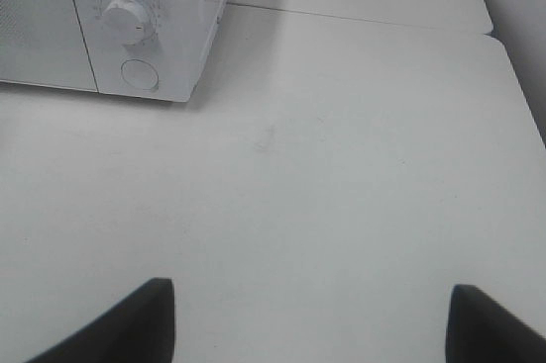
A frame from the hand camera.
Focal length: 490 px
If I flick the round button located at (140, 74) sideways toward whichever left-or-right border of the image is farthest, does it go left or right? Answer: right
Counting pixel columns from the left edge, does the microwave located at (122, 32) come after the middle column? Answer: no
